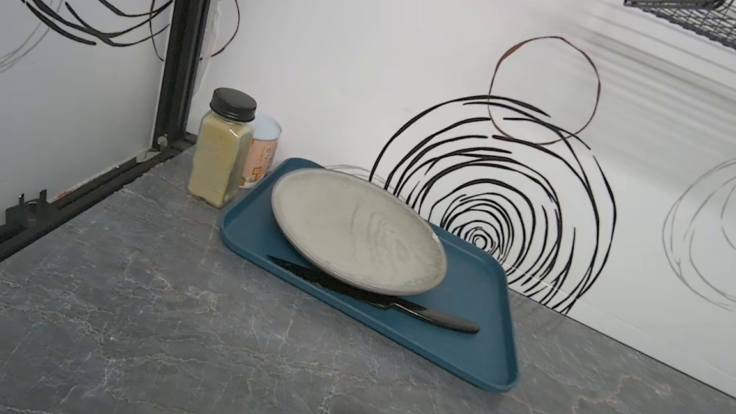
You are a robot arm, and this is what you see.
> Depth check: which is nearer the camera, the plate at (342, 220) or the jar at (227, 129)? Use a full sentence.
In the depth comparison of the plate at (342, 220) and the jar at (227, 129), the closer one is the jar.
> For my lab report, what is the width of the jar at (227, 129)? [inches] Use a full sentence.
The jar at (227, 129) is approximately 1.9 in in width.
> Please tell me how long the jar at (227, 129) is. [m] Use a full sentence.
The object referred to as the jar at (227, 129) is roughly 0.110 m long.
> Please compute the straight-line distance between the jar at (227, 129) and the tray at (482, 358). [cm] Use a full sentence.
Measured point to point, the jar at (227, 129) and the tray at (482, 358) are 31.2 cm apart.
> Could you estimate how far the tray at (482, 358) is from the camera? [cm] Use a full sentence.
The camera sees the tray at (482, 358) at a depth of 40.1 cm.
